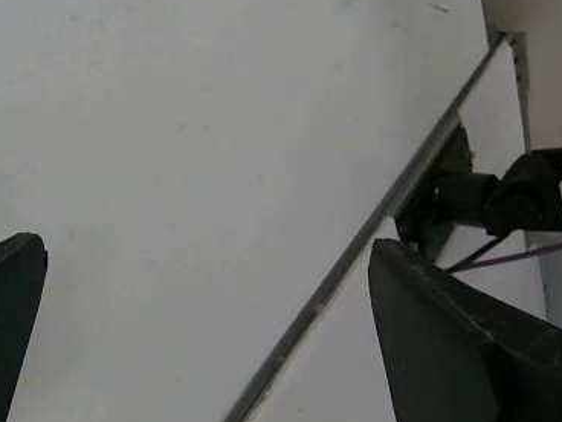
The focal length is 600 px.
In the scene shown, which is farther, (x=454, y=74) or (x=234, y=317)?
(x=454, y=74)

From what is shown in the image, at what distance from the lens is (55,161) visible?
1.049 feet

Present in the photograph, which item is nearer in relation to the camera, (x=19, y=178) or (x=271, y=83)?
(x=19, y=178)

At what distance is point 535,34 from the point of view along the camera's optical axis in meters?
0.872

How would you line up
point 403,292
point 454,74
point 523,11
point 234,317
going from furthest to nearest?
point 523,11 > point 454,74 > point 234,317 > point 403,292

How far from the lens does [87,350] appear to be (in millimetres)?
351

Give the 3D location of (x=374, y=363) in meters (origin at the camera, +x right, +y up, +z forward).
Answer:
(0.095, -0.155, 0.633)

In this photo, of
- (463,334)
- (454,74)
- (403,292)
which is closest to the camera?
(463,334)

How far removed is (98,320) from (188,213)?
0.308 ft

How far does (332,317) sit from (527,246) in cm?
61.3

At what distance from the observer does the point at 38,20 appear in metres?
0.301

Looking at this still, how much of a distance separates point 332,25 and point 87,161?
0.275 meters

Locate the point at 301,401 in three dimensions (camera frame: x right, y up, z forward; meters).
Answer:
(0.017, -0.164, 0.532)

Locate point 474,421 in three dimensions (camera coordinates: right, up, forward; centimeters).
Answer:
(2.7, -3.0, 8.9)

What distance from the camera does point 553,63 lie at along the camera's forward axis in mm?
885

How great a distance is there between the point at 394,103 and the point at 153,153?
32.4 cm

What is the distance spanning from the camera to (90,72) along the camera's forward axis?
0.331 metres

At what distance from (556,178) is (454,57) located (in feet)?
0.693

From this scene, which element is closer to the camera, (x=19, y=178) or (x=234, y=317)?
(x=19, y=178)

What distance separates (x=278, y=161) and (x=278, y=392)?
19.0cm

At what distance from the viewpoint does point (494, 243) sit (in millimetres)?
808

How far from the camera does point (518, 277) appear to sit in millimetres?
1033

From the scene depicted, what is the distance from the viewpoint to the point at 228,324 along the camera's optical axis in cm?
45.1
